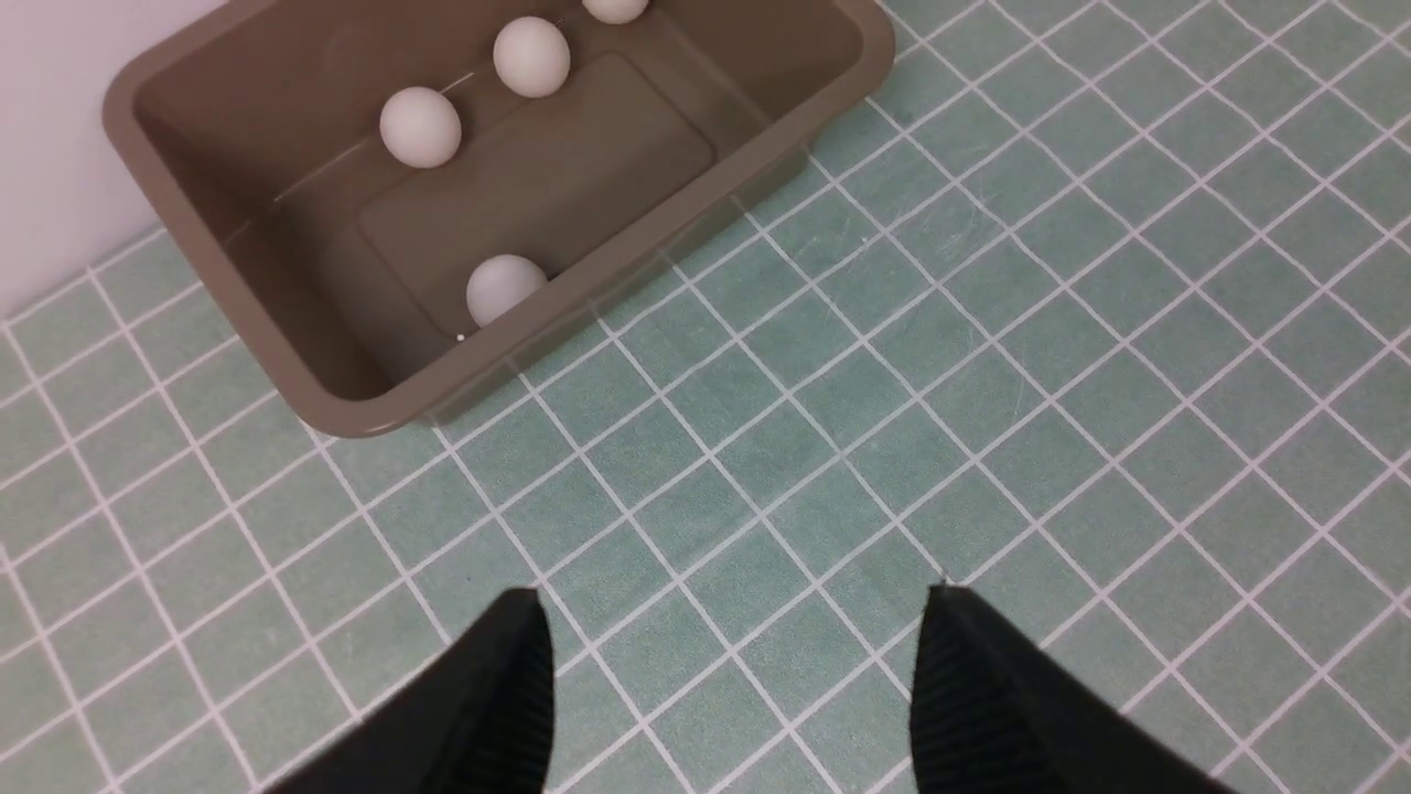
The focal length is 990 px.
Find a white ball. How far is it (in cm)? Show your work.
Pixel: (531, 45)
Opposite edges: (493, 57), (569, 57)
Apparent span = 569 - 493 = 76 px
True span ≈ 3.9 cm
Depth = focal length · true span / apparent span = 990 · 3.9 / 76 = 50.8 cm
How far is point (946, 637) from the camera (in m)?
0.104
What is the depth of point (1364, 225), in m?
0.503
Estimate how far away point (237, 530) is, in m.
0.452
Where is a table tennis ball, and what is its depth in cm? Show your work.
Pixel: (507, 277)
Opposite edges: (467, 306), (531, 261)
Apparent span = √((531 - 467)² + (306 - 261)²) = 78 px
True span ≈ 3.6 cm
Depth = focal length · true span / apparent span = 990 · 3.6 / 78 = 45.7 cm
